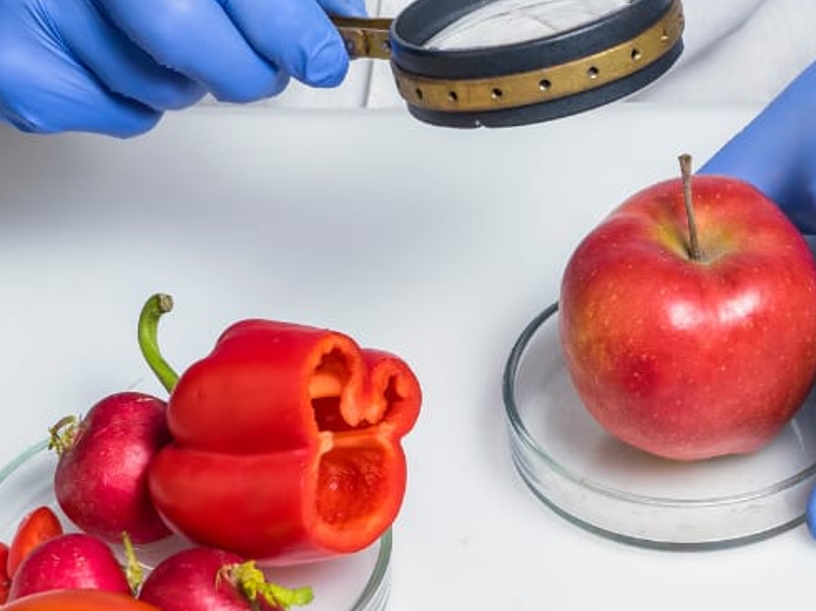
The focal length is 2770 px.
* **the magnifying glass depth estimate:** 84.4 centimetres.
